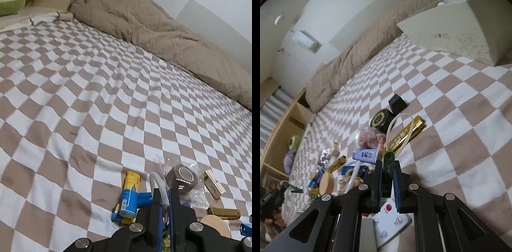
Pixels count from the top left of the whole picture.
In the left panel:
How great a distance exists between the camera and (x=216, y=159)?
366mm

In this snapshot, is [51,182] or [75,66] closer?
[51,182]

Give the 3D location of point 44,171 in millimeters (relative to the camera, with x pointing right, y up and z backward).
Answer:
(-103, -51, -192)

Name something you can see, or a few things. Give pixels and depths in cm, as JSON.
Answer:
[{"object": "checkered bed", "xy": [52, 96], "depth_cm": 29.9}, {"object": "small wooden block", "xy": [212, 188], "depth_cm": 27.3}, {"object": "yellow-and-blue tube", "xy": [129, 195], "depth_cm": 20.2}]

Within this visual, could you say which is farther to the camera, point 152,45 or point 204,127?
point 152,45

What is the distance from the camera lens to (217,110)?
0.61 metres

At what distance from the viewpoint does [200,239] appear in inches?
2.22

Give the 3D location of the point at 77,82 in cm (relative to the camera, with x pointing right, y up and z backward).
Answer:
(-11.0, 9.7, -36.7)

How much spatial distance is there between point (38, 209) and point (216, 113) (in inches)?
24.53

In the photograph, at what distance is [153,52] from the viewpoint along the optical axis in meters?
0.81

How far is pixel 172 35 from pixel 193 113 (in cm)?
55.5

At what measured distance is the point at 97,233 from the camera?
16.3 centimetres

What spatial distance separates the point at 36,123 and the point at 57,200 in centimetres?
12.2

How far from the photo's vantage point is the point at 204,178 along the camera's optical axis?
28.8cm

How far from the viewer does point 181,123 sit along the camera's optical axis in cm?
42.9

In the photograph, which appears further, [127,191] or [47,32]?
[47,32]

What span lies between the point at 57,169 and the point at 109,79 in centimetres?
29.5

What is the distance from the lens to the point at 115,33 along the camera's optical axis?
0.76 metres
